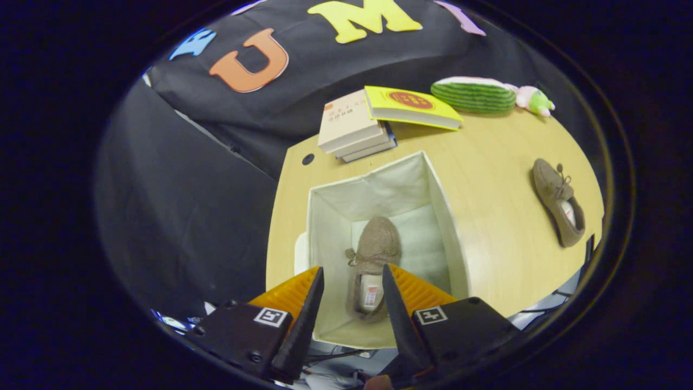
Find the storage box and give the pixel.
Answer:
[441,216]

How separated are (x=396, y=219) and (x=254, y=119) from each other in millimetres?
733

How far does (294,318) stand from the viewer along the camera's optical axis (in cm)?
7.3

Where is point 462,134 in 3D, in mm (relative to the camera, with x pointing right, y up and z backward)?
(308, 217, -396)

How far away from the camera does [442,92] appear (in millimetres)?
395

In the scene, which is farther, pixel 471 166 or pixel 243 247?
pixel 243 247

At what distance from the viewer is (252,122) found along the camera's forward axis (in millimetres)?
617

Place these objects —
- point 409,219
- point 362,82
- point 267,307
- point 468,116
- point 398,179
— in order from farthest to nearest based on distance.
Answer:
1. point 362,82
2. point 468,116
3. point 409,219
4. point 398,179
5. point 267,307

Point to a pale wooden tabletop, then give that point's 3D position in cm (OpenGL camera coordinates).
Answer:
(498, 216), at (28.7, -3.4, -26.3)

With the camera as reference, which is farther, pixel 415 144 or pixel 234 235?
pixel 234 235

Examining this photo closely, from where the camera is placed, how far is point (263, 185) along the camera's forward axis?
935 mm

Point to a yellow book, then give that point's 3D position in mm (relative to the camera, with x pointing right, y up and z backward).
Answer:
[411, 106], at (149, 278, -372)

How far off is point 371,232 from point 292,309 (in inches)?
9.19

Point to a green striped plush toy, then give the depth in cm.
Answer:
[475, 96], 31.4 cm

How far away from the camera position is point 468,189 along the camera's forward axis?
32.2 centimetres

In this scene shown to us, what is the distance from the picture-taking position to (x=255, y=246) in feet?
2.828

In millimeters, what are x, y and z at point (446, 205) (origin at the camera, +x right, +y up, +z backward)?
(105, -4, -179)

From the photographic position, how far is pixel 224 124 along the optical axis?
0.590 meters

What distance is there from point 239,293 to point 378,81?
1.315 meters

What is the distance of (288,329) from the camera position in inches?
2.43

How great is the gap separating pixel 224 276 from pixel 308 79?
109.7 centimetres
